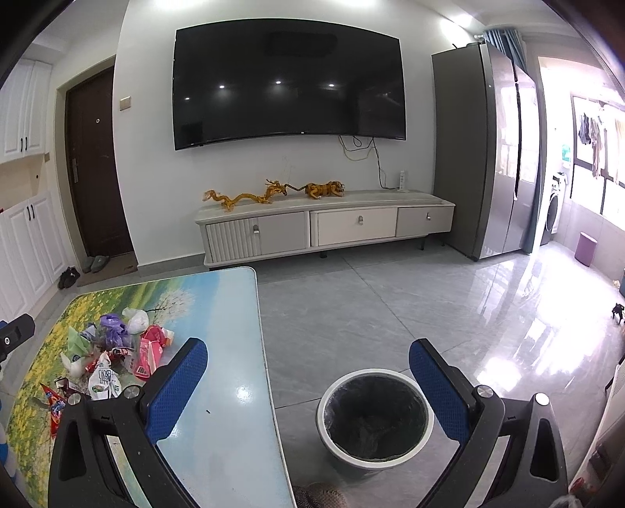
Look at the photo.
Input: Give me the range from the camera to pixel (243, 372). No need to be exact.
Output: 30 centimetres
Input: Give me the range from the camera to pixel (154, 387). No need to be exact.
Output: 7 centimetres
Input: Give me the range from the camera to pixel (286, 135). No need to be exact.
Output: 131 centimetres
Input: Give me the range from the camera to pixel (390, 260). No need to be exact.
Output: 159 centimetres
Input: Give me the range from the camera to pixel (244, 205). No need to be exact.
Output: 137 centimetres
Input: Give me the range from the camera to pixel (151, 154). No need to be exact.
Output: 116 centimetres
